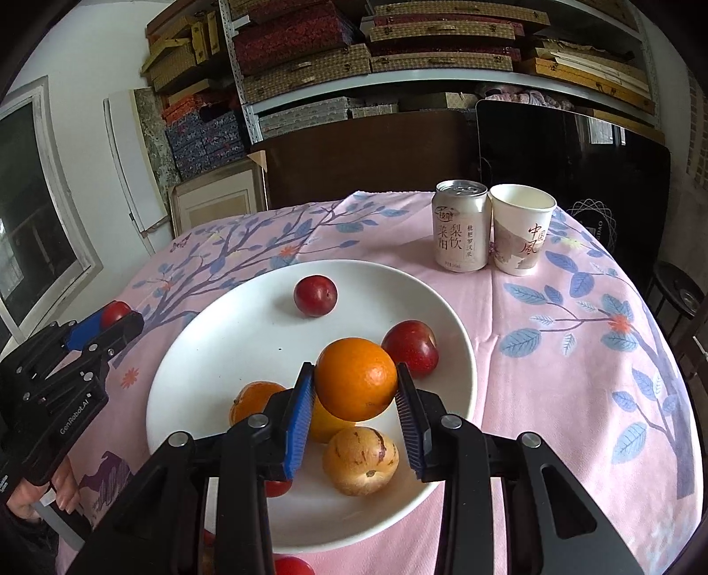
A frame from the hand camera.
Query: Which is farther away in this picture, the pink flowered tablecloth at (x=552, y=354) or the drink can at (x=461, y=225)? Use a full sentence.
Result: Of the pink flowered tablecloth at (x=552, y=354) and the drink can at (x=461, y=225), the camera is farther from the drink can.
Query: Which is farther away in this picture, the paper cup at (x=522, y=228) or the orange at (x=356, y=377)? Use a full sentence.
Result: Of the paper cup at (x=522, y=228) and the orange at (x=356, y=377), the camera is farther from the paper cup.
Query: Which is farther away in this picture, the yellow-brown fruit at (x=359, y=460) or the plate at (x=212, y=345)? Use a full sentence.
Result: Of the yellow-brown fruit at (x=359, y=460) and the plate at (x=212, y=345), the camera is farther from the plate.
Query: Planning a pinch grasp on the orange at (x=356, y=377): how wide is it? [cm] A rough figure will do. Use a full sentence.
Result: The real width of the orange at (x=356, y=377) is roughly 3 cm.
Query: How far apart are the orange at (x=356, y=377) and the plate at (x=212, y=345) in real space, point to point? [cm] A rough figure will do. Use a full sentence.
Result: From the orange at (x=356, y=377) to the plate at (x=212, y=345) it is 20 cm.
